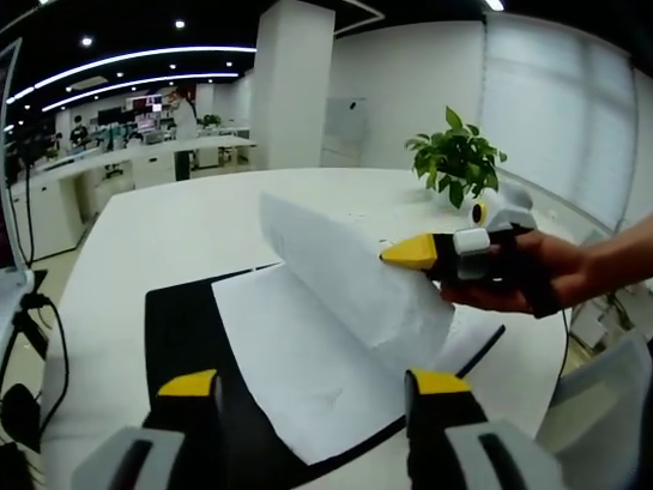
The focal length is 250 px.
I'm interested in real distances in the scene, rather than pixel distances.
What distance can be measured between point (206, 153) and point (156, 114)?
1.36m

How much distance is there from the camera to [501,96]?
1.68 meters

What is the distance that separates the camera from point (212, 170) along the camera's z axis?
4142 millimetres

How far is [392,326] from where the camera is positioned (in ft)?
0.71

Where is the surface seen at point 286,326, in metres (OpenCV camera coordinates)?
(-0.049, 0.102, 0.304)

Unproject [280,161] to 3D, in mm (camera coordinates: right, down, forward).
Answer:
(-530, -1001, 2857)

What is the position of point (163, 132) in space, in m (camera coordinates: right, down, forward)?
(-2.191, -1.586, 2.683)

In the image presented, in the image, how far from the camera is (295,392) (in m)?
0.22

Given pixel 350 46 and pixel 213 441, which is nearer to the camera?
pixel 213 441

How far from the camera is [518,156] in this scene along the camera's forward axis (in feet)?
5.75

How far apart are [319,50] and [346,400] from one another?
328.2 centimetres

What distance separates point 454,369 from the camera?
25.4cm

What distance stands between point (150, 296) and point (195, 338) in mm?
124

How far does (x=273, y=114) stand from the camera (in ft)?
8.24

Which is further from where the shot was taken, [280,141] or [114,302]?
[280,141]

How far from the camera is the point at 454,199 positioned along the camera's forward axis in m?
0.81

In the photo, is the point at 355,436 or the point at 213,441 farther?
the point at 355,436

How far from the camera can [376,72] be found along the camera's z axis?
2.79 m

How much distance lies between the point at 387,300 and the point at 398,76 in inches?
130.09

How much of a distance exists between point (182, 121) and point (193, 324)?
10.431ft

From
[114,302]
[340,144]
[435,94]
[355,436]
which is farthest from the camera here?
[340,144]

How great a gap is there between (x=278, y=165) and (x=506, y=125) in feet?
8.34

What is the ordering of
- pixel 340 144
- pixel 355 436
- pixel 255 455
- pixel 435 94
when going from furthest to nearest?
1. pixel 340 144
2. pixel 435 94
3. pixel 355 436
4. pixel 255 455
